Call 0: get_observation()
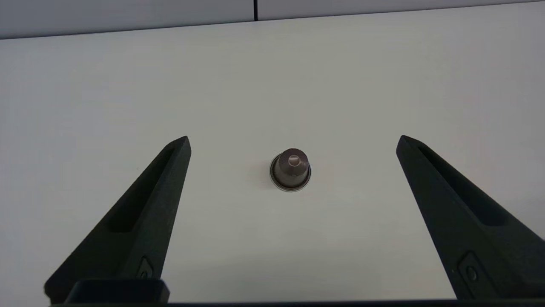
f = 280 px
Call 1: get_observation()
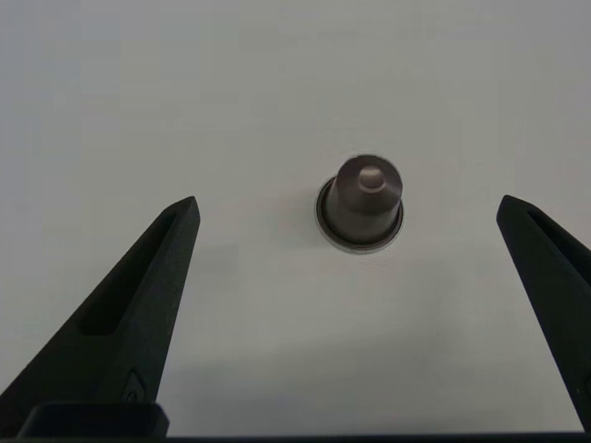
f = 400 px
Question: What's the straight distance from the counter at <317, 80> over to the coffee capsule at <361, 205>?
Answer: About 8.4 centimetres

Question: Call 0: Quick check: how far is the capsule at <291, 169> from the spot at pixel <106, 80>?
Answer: About 21.1 centimetres

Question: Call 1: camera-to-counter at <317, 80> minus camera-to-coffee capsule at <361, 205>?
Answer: About 5.3 centimetres

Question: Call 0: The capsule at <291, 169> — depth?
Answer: About 22.1 centimetres

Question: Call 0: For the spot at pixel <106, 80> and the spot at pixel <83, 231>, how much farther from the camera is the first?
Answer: About 5.1 centimetres

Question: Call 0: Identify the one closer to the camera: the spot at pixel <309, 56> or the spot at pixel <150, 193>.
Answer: The spot at pixel <150, 193>

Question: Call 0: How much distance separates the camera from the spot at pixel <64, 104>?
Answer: About 26.4 centimetres

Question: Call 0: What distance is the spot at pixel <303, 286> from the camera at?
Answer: About 21.8 centimetres

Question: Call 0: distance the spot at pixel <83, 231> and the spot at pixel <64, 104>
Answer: About 12.8 centimetres

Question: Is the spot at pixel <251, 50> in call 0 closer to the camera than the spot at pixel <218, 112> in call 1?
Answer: No

